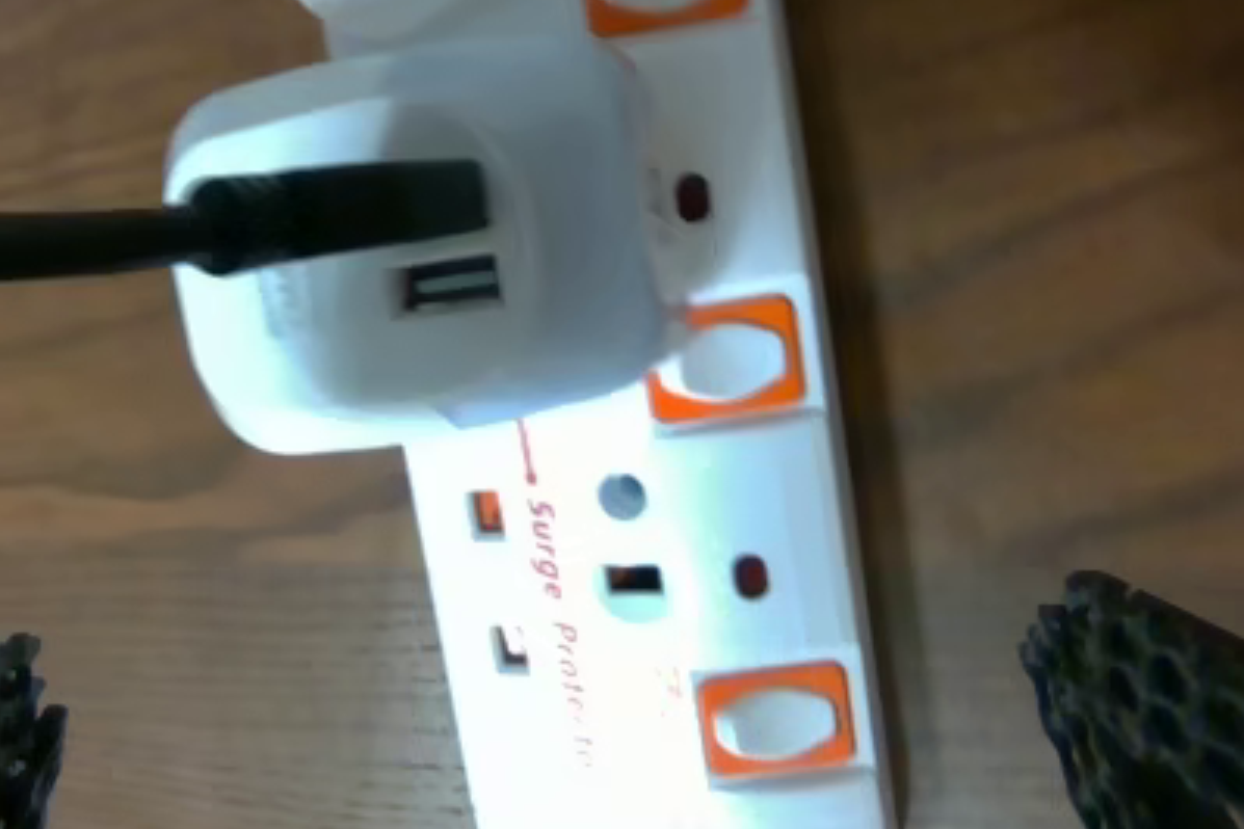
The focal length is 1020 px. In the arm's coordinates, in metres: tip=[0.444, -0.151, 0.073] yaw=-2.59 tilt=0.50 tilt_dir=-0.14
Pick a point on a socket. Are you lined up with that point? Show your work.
Socket: at (575, 643)
Going straight down, the gripper lands at: (655, 523)
Gap right in the picture ≈ -0.012 m
Gap up in the picture ≈ -0.022 m
Picture right, in the arm's axes = (cos(yaw), sin(yaw)) = (cos(-2.59), sin(-2.59)) = (-0.852, -0.524)
Picture up, in the arm's axes = (-sin(yaw), cos(yaw)) = (0.524, -0.852)
Move = gap right * picture right + gap up * picture up = -0.012 * (-0.852, -0.524) + (-0.022) * (0.524, -0.852) = (-0.001, 0.025) m
Goal = tip + move = (0.444, -0.151) + (-0.001, 0.025) = (0.443, -0.126) m
Length of the move = sqrt((-0.001)^2 + 0.025^2) = 0.025 m
Lined up (within 0.02 m)? 0.025 >= 0.02, so no
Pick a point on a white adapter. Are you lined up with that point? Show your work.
White adapter: at (581, 238)
Going straight down, the gripper lands at: (655, 523)
Gap right in the picture ≈ -0.001 m
Gap up in the picture ≈ 0.042 m
Picture right, in the arm's axes = (cos(yaw), sin(yaw)) = (cos(-2.59), sin(-2.59)) = (-0.852, -0.524)
Picture up, in the arm's axes = (-sin(yaw), cos(yaw)) = (0.524, -0.852)
Move = gap right * picture right + gap up * picture up = -0.001 * (-0.852, -0.524) + 0.042 * (0.524, -0.852) = (0.023, -0.035) m
Goal = tip + move = (0.444, -0.151) + (0.023, -0.035) = (0.467, -0.186) m
Length of the move = sqrt(0.023^2 + (-0.035)^2) = 0.042 m
Lined up (within 0.02 m)? 0.042 >= 0.02, so no
